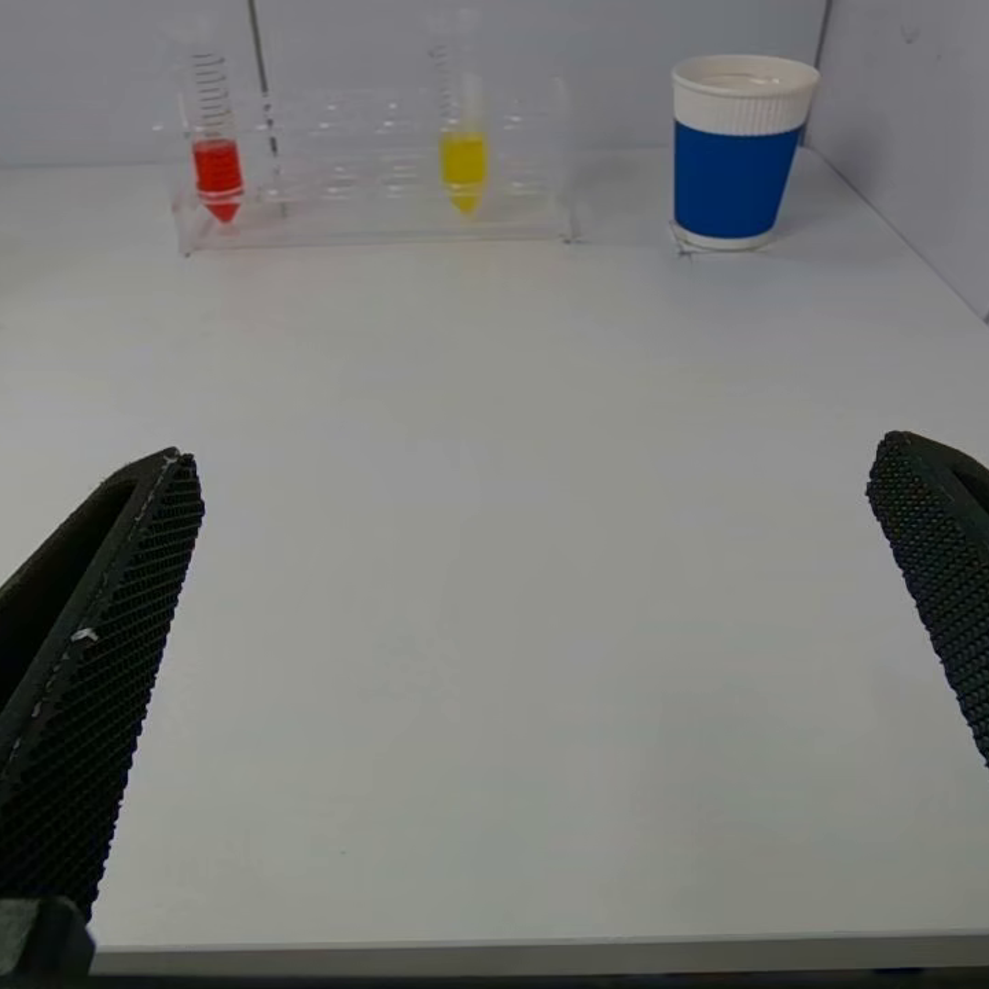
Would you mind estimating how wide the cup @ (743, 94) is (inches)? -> 2.5 in.
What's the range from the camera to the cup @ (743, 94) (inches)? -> 17.9 in.
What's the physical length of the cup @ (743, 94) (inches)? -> 4.4 in.
